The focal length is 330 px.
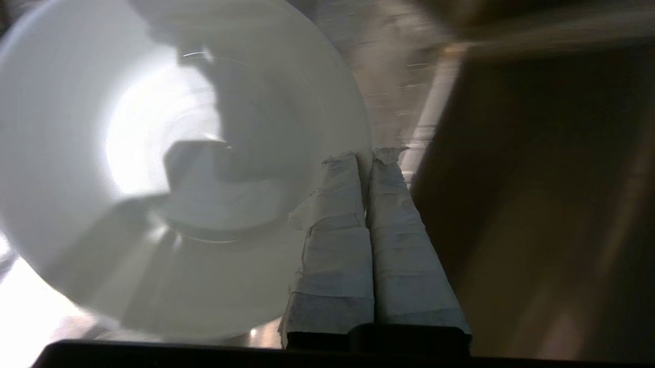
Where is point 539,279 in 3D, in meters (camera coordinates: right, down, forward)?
(0.091, 0.041, 0.141)

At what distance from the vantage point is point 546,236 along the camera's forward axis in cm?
14.3

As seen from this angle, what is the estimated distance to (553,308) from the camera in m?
0.135

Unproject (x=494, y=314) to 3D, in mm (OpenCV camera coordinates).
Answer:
(79, 61, 156)

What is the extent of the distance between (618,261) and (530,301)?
0.119ft

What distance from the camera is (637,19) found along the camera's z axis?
0.132 meters

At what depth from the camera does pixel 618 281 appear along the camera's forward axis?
12.0 cm

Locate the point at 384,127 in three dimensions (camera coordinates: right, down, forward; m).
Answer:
(0.036, -0.038, 0.215)

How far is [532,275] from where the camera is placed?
0.471 feet

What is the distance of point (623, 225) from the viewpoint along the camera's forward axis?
12.3 cm

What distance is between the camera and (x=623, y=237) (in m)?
0.122

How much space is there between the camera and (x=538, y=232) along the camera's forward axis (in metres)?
0.147

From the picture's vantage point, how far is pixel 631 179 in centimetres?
12.3

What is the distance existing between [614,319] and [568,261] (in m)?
0.024
